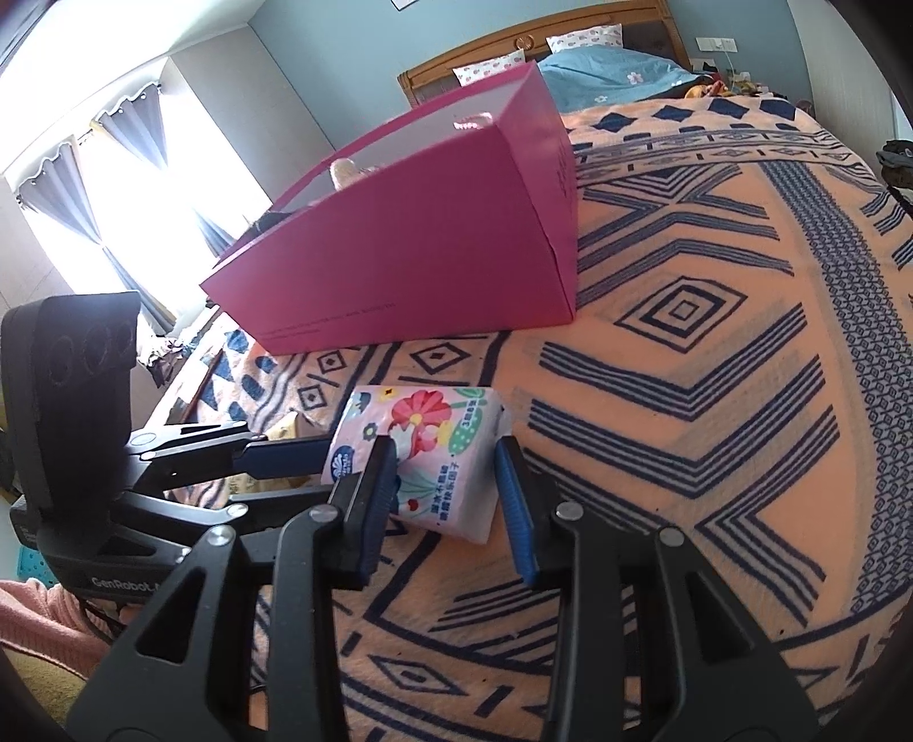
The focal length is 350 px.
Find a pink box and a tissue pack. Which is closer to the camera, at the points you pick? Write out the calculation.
Pink box: at (428, 257), depth ≈ 16.2 cm
Tissue pack: at (434, 451), depth ≈ 11.8 cm
Compare the depths: 11.8 < 16.2
Closer: tissue pack
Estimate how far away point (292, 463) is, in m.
0.15
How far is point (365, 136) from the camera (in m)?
0.34
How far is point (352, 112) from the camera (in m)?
2.14
